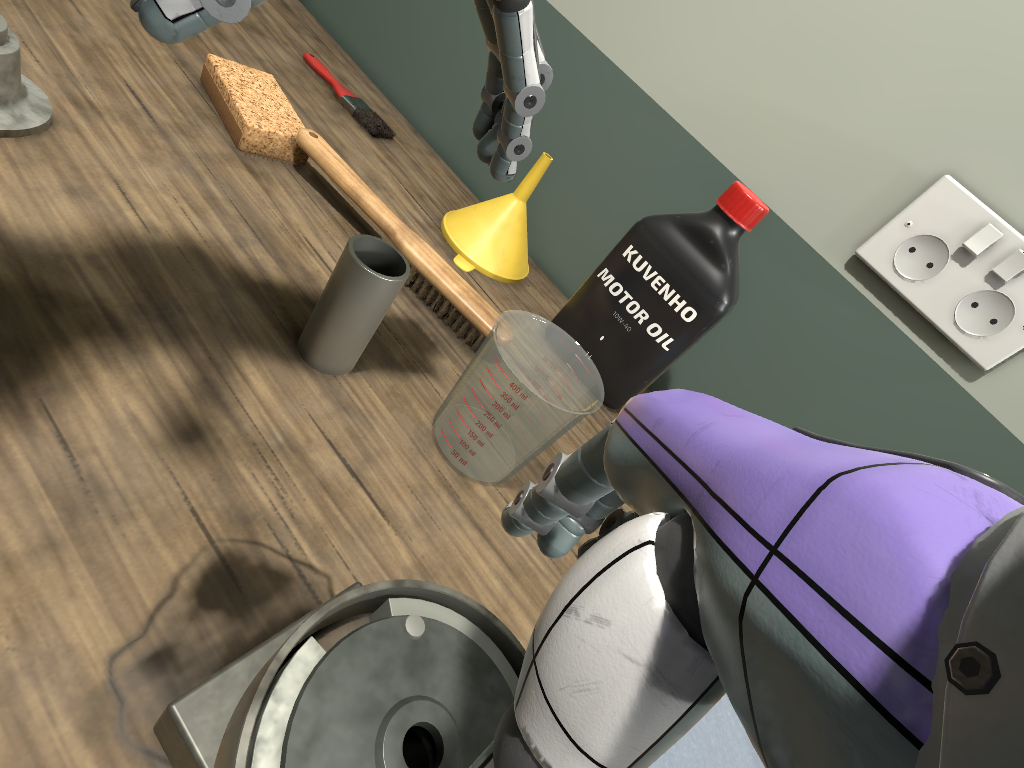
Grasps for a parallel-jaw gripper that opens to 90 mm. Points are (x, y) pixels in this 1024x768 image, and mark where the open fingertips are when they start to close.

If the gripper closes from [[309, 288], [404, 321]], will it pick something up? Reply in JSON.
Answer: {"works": true}

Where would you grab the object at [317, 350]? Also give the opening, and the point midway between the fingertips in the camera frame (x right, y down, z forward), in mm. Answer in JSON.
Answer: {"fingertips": [[314, 267], [403, 317]], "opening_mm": 62, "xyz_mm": [-97, -58, 351]}

